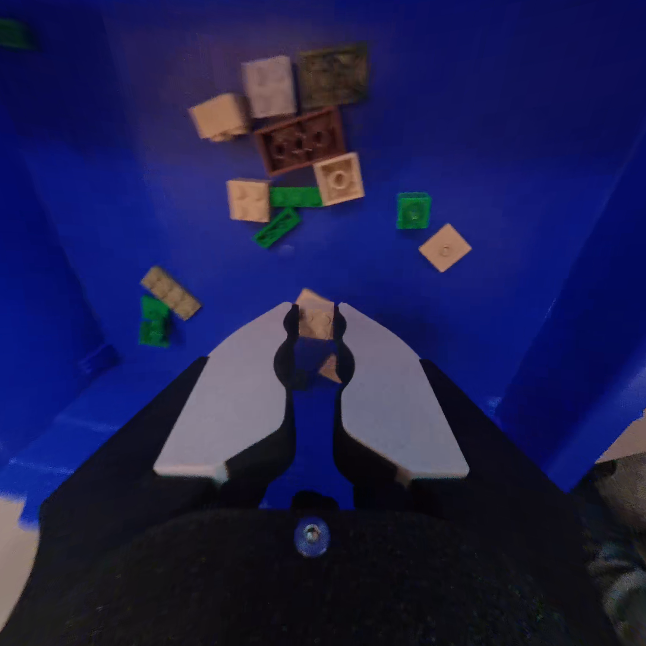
Q: Is the green square plate seen at (413, 210) in excess of 2 inches from the lens? (Y/N)
A: Y
Q: Find the distance between the grey brick seen at (268, 87) and the camera. Answer in inches. Number only.
A: 4.3
Q: Camera distance of the brown plate seen at (301, 142), in inches? Number only.
A: 4.7
Q: Depth to the blue bin seen at (539, 282), please. Answer in inches. Number only.
A: 5.6
Q: As seen in the photo, which lies farther from the camera: the tan flat tile seen at (446, 246) or the dark olive tile seen at (334, 76)?
A: tan flat tile
Q: What's the camera depth reading for point (422, 160), in inches? Number only.
A: 4.9
Q: Which one is deeper in the image, point (301, 422) or the small tan brick seen at (314, 320)?
A: point (301, 422)
